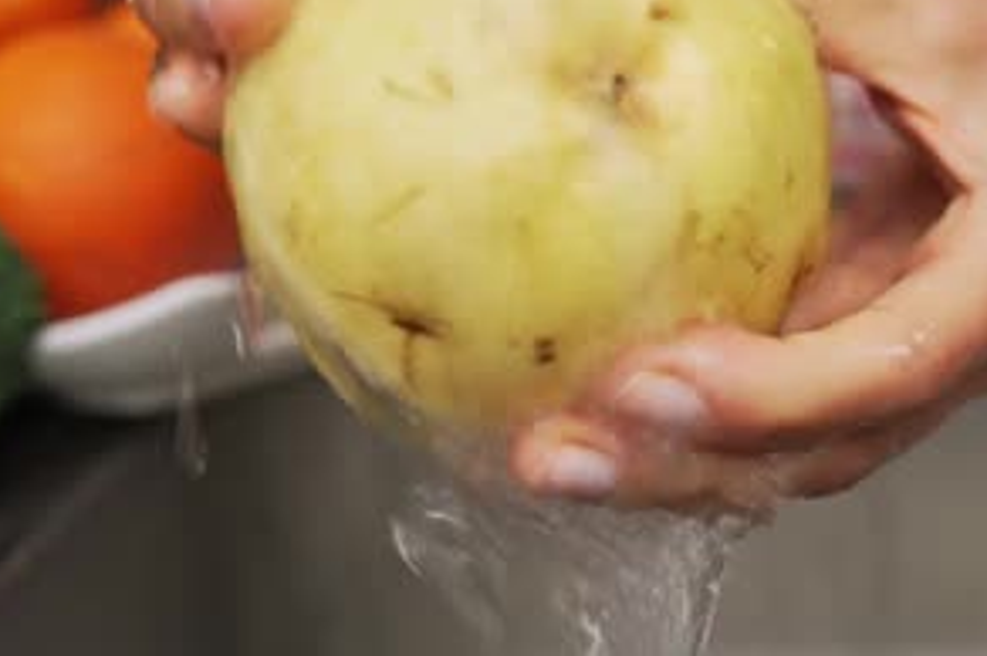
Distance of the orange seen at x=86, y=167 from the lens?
Approximately 69.0 centimetres.
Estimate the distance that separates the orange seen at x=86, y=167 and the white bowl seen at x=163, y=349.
Approximately 4.9 centimetres.
